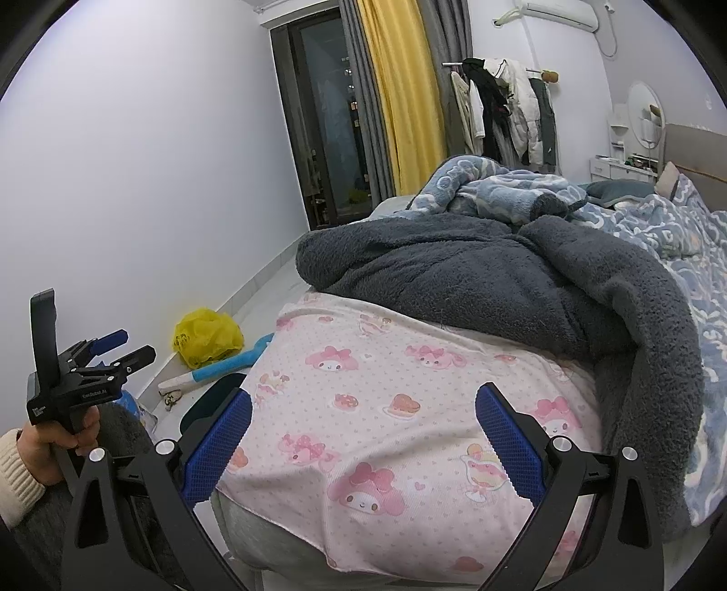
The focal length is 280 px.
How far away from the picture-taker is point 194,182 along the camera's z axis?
3.906 ft

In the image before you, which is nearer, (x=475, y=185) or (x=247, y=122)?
(x=475, y=185)

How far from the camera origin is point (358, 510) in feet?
0.629

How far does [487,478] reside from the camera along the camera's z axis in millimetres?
189

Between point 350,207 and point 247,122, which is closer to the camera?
point 247,122

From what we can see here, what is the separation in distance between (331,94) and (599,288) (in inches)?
104.42

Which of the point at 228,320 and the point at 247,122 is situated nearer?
the point at 228,320

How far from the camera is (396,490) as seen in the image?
19.9 cm

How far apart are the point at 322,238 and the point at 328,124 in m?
2.261

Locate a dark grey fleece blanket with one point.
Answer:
[477, 282]

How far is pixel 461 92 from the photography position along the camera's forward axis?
133.9 cm

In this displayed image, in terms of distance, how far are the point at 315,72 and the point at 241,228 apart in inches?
67.78

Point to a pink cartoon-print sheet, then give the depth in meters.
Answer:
(385, 409), 0.275 meters

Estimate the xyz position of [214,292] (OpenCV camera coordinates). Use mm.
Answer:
(-826, -77, 1399)

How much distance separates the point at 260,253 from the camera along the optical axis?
72.18 inches

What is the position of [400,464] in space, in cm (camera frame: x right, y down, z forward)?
(3.2, 13.8, 21.6)

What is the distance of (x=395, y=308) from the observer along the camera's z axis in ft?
1.406

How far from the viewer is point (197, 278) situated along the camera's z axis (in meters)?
1.271

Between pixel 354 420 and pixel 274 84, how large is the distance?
8.918ft
